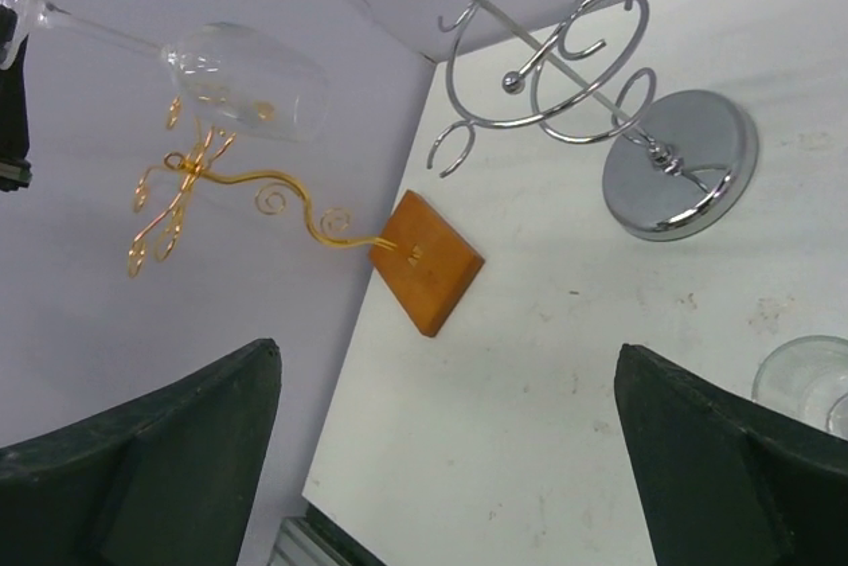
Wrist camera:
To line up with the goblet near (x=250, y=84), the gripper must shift left.
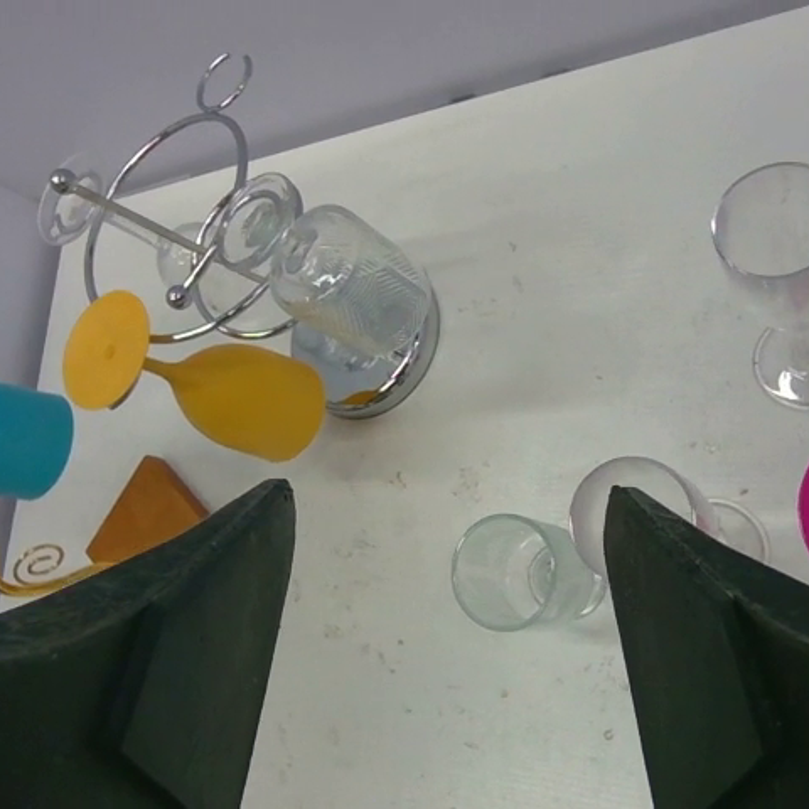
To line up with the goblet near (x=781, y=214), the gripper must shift right.
